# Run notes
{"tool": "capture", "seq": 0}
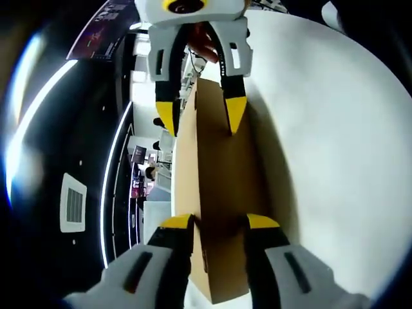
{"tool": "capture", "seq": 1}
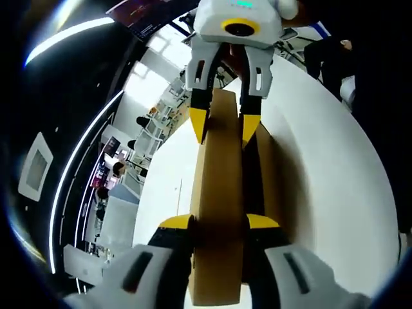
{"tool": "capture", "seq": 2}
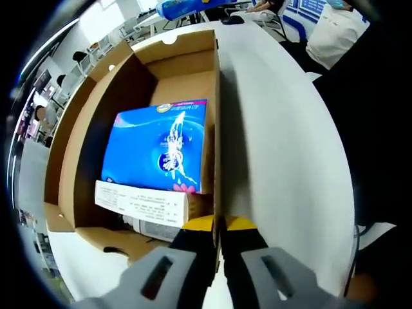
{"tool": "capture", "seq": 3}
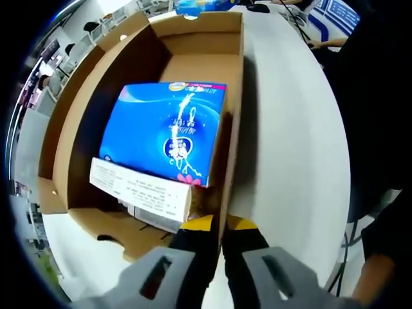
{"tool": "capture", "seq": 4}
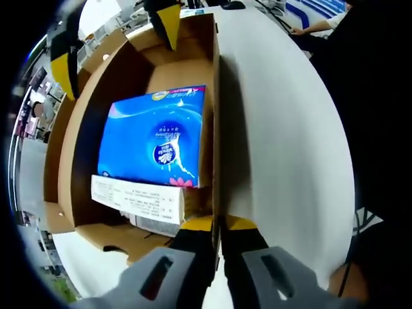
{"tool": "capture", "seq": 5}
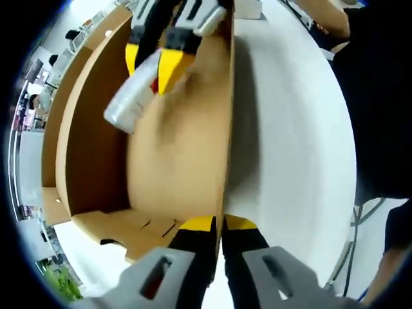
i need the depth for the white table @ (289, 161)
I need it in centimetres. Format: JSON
{"result_cm": 14.2}
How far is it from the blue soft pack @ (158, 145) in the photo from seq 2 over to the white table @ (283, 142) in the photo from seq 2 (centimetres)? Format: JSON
{"result_cm": 15.8}
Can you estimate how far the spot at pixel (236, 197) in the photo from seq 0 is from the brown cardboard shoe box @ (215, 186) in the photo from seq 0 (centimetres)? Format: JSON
{"result_cm": 2.5}
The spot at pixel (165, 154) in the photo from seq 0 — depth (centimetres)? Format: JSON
{"result_cm": 356.2}
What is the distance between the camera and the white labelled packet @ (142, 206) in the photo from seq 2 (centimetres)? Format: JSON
{"result_cm": 9.6}
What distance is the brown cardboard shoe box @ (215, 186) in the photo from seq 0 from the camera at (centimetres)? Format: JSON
{"result_cm": 13.0}
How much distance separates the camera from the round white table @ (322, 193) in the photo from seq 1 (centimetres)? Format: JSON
{"result_cm": 16.8}
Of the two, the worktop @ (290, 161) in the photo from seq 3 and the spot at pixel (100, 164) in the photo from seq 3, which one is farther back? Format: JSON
{"result": "worktop @ (290, 161) in the photo from seq 3"}
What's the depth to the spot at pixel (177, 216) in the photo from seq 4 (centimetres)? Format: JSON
{"result_cm": 8.7}
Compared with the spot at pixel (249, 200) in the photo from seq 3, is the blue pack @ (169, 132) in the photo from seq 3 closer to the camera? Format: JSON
{"result": true}
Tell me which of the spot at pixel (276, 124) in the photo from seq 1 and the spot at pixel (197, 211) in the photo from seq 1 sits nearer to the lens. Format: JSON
{"result": "spot at pixel (197, 211) in the photo from seq 1"}
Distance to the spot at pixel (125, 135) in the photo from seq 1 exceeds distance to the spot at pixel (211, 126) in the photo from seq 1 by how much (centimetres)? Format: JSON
{"result_cm": 479.9}
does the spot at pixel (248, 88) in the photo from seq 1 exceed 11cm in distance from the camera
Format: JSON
{"result": true}
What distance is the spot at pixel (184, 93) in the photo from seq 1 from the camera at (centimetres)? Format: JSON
{"result_cm": 417.5}
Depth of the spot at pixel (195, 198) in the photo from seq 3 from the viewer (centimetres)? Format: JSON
{"result_cm": 10.6}
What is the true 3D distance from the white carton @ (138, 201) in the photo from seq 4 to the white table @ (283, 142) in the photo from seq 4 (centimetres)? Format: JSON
{"result_cm": 17.1}
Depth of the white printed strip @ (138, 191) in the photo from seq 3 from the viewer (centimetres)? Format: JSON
{"result_cm": 9.1}
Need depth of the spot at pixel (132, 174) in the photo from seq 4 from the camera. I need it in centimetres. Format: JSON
{"result_cm": 10.6}
